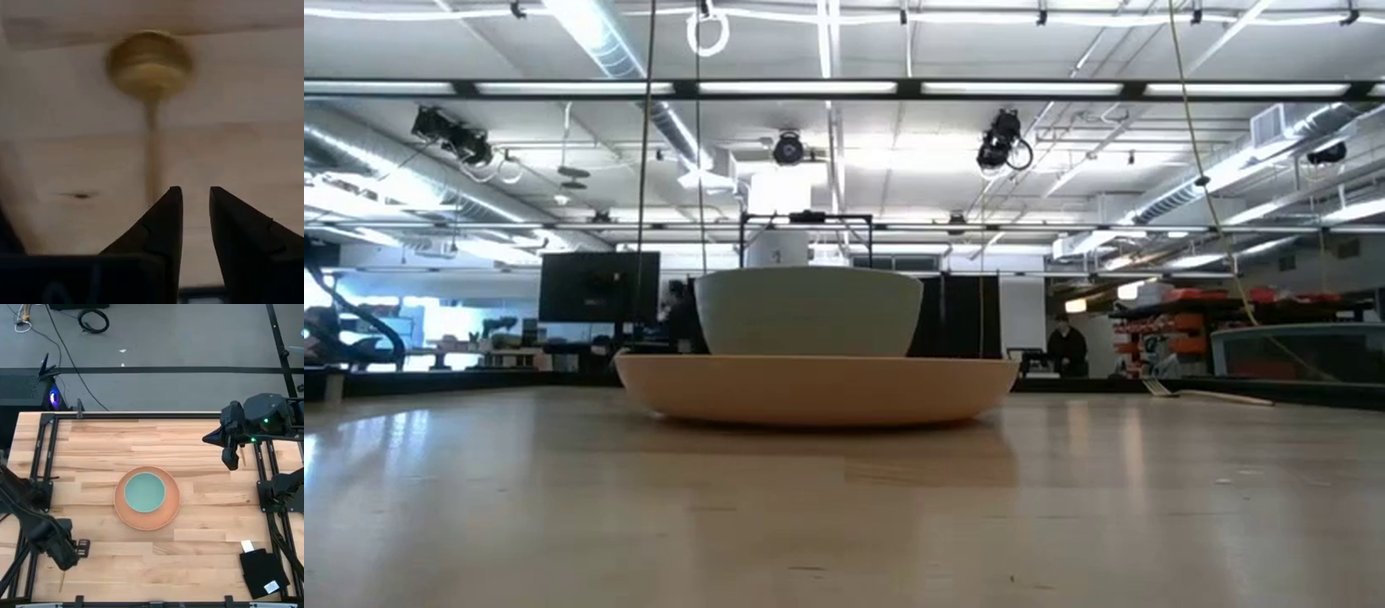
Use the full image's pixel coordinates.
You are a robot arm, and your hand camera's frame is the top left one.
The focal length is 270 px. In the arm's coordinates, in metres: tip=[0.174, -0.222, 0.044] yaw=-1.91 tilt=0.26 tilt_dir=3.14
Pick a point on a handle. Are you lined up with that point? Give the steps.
Handle: at (152, 152)
Where the gripper would land: (180, 128)
Gap right in the image ≈ -0.017 m
Gap up in the image ≈ -0.017 m
Image right, in the arm's axes = (cos(yaw), sin(yaw)) = (cos(-1.91), sin(-1.91)) = (-0.333, -0.943)
Image up, in the arm's axes = (-sin(yaw), cos(yaw)) = (0.943, -0.333)
Move = gap right × image right + gap up × image up = -0.017 × (-0.333, -0.943) + (-0.017) × (0.943, -0.333) = (-0.010, 0.022) m
Target = tip + move = (0.174, -0.222) + (-0.010, 0.022) = (0.164, -0.200) m
Length of the move = √((-0.010)² + 0.022²) = 0.024 m
Lined up (within 0.02 m)? 0.024 ≥ 0.02, so no
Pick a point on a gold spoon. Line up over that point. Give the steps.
Gold spoon: at (150, 67)
Where the gripper would land: (180, 128)
Gap right in the image ≈ -0.015 m
Gap up in the image ≈ 0.037 m
Image right, in the arm's axes = (cos(yaw), sin(yaw)) = (cos(-1.91), sin(-1.91)) = (-0.333, -0.943)
Image up, in the arm's axes = (-sin(yaw), cos(yaw)) = (0.943, -0.333)
Move = gap right × image right + gap up × image up = -0.015 × (-0.333, -0.943) + 0.037 × (0.943, -0.333) = (0.040, 0.002) m
Target = tip + move = (0.174, -0.222) + (0.040, 0.002) = (0.214, -0.220) m
Length of the move = √(0.040² + 0.002²) = 0.040 m
Already lined up (within 0.02 m)? 0.040 ≥ 0.02, so no
